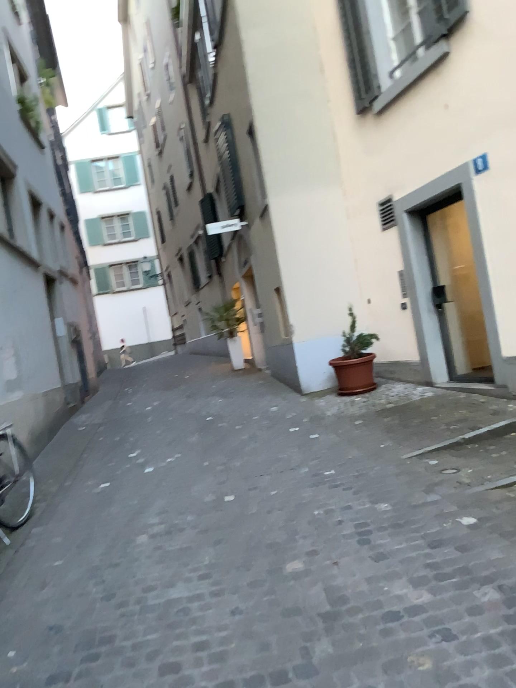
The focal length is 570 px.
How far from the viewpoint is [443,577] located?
2617mm

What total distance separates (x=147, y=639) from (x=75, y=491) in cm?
243

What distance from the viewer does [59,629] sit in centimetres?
264

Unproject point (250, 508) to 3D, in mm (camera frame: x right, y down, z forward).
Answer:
(-46, 1146, 3826)

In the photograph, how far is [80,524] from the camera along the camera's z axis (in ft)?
12.9

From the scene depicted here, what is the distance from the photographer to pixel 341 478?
4.15m

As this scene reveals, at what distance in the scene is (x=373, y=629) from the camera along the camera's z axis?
91.1 inches

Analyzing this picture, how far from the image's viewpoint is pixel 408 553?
9.47ft

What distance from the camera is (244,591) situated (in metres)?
2.76

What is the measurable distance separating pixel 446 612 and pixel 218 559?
49.8 inches

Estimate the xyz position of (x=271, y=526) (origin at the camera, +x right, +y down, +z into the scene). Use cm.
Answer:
(9, 115, 347)

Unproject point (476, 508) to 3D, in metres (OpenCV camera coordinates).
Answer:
(1.27, 1.00, 3.33)

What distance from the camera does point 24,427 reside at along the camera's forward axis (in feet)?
16.4

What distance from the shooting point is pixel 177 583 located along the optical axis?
2924 mm
